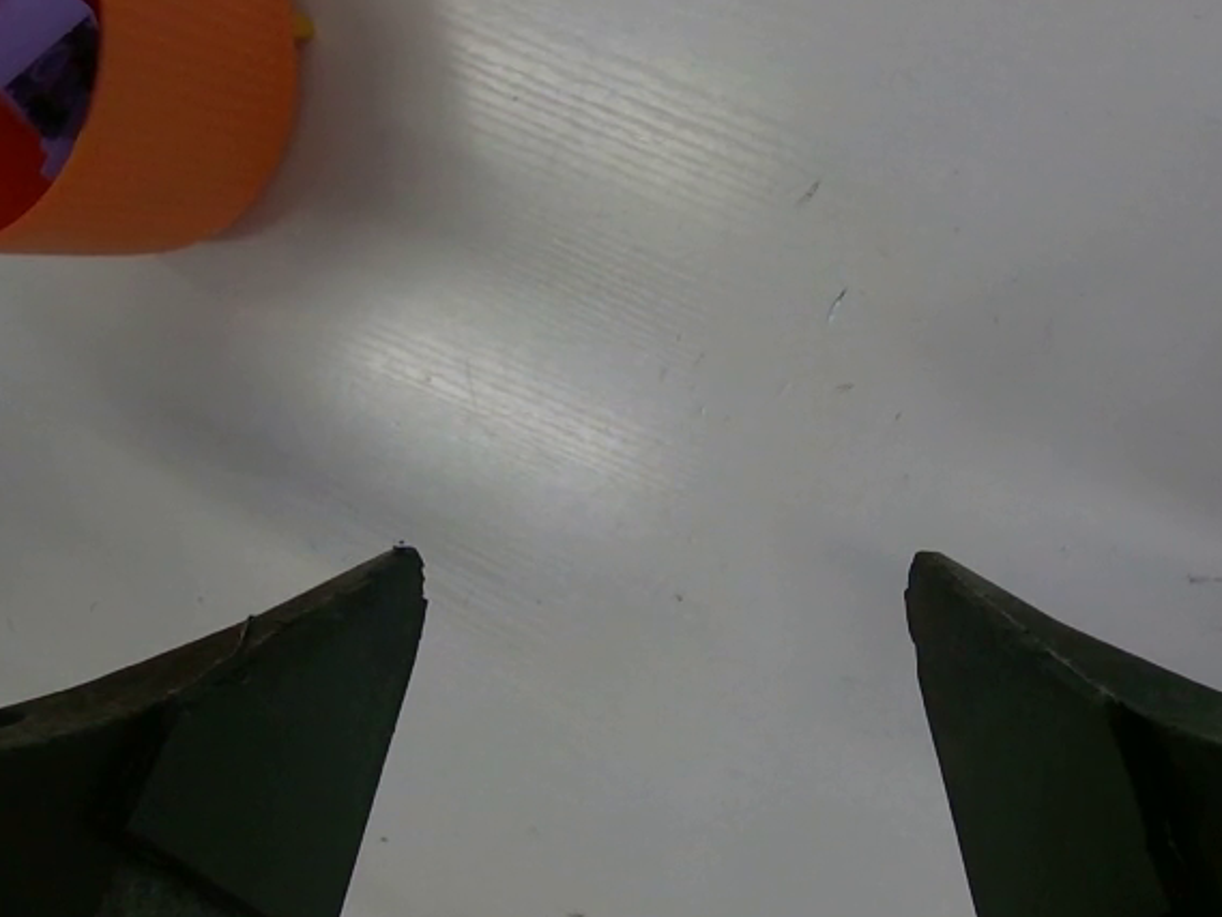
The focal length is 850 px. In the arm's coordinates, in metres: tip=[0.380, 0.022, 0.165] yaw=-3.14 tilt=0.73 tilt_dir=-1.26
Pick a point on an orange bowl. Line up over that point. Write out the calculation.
Orange bowl: at (194, 97)
Where the gripper would land: (798, 438)
Gap right in the image ≈ -0.179 m
Gap up in the image ≈ 0.110 m
Image right, in the arm's axes = (cos(yaw), sin(yaw)) = (cos(-3.14), sin(-3.14)) = (-1.000, -0.002)
Image up, in the arm's axes = (-sin(yaw), cos(yaw)) = (0.002, -1.000)
Move = gap right × image right + gap up × image up = -0.179 × (-1.000, -0.002) + 0.110 × (0.002, -1.000) = (0.179, -0.110) m
Target = tip + move = (0.380, 0.022) + (0.179, -0.110) = (0.559, -0.088) m
Distance to move = √(0.179² + (-0.110)²) = 0.210 m
Lined up before the move (within 0.02 m)? 0.210 ≥ 0.02, so no
